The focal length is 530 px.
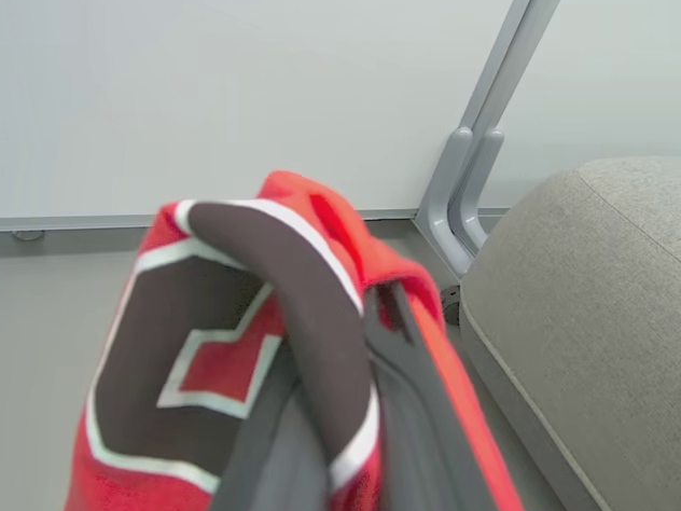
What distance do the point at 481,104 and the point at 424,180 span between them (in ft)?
0.474

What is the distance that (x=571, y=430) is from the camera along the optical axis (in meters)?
0.528

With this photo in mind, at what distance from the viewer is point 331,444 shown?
6.6 centimetres

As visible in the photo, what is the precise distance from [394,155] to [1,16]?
510 millimetres

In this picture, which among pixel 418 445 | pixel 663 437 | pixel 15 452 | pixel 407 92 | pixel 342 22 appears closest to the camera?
pixel 418 445

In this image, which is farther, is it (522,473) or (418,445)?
(522,473)

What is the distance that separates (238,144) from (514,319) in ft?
1.285

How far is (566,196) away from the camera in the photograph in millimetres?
555

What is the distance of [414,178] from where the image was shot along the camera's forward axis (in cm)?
83.2

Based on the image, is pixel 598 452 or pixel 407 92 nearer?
pixel 598 452

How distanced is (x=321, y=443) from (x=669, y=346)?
476 millimetres

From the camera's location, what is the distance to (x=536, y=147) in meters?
0.902

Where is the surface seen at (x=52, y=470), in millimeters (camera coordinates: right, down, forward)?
(-270, 203, 495)

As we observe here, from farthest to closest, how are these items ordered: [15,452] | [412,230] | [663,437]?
[412,230], [15,452], [663,437]

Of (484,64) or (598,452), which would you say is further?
(484,64)

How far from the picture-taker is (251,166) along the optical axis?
2.278 feet

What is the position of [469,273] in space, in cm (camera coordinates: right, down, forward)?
(16.5, 2.2, 67.1)

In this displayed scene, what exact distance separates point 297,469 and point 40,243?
75.3cm

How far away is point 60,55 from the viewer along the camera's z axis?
0.513 m

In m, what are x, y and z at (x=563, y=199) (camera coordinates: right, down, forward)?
(0.236, -0.059, 0.555)

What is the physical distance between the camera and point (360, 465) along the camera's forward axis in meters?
0.066

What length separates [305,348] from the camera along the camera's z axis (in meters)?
0.069

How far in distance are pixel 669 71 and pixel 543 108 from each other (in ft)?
0.865
